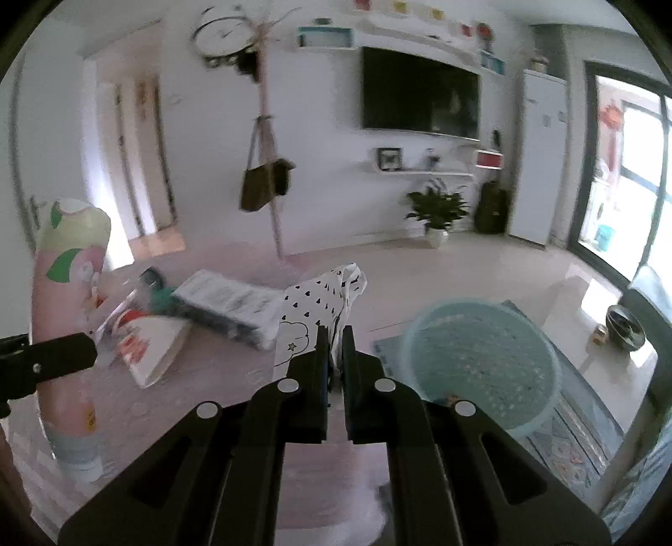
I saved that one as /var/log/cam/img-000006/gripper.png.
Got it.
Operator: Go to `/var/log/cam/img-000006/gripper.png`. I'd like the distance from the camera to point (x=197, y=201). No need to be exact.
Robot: 153 centimetres.
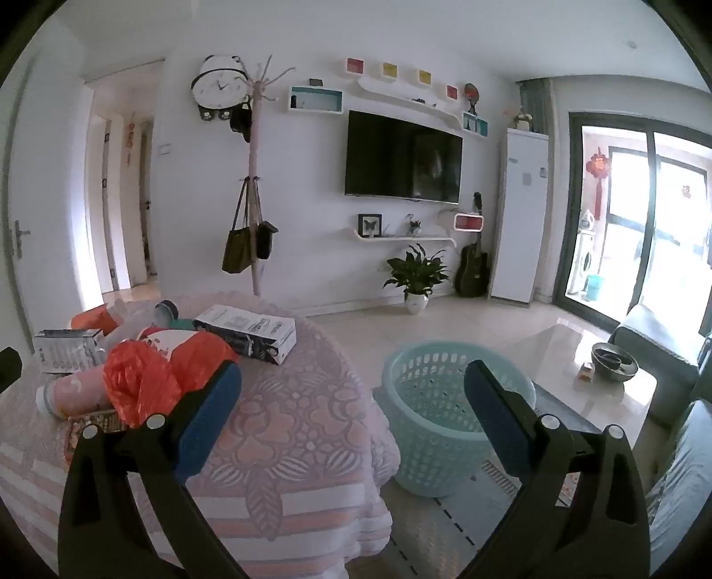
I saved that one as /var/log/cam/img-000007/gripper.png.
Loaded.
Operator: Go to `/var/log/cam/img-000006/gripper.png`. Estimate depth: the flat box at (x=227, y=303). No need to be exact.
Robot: 25 centimetres.
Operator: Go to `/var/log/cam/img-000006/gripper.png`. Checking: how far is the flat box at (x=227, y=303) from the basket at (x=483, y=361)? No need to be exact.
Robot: 46 centimetres.
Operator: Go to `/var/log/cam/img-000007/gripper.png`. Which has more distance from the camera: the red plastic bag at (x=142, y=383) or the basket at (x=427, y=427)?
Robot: The basket.
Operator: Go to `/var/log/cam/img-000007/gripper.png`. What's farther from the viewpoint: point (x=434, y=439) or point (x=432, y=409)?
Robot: Point (x=432, y=409).
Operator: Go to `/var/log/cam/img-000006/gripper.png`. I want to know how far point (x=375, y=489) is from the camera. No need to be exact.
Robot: 14 centimetres.
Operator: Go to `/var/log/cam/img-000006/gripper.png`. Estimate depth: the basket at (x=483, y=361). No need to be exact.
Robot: 42 centimetres.
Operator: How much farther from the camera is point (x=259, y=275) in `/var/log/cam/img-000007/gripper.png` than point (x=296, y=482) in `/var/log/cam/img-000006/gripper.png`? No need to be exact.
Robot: 152 centimetres.
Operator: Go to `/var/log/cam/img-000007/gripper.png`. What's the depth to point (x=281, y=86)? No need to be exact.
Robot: 141 centimetres.
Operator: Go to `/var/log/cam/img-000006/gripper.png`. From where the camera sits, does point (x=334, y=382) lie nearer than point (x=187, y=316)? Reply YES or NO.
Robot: YES.
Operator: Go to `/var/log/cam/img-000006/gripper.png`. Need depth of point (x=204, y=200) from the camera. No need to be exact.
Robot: 154 centimetres.
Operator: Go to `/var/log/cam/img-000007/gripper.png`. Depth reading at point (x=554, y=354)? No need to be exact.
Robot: 91 centimetres.
